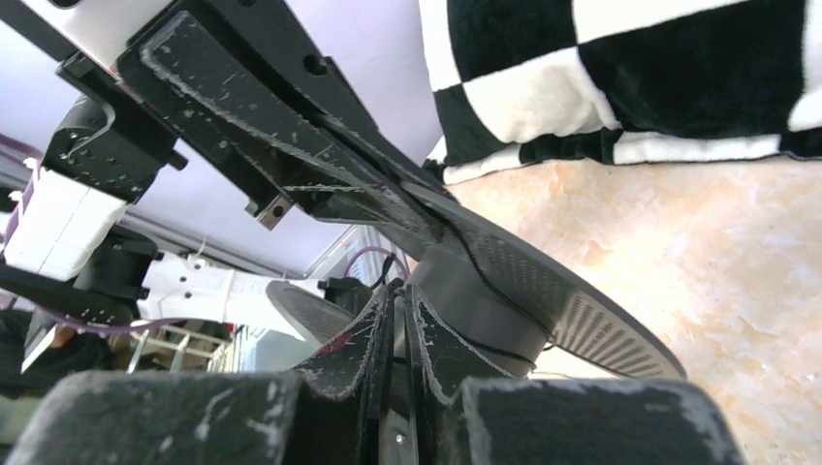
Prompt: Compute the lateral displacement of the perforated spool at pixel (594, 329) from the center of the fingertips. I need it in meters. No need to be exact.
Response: 0.08 m right, more or less.

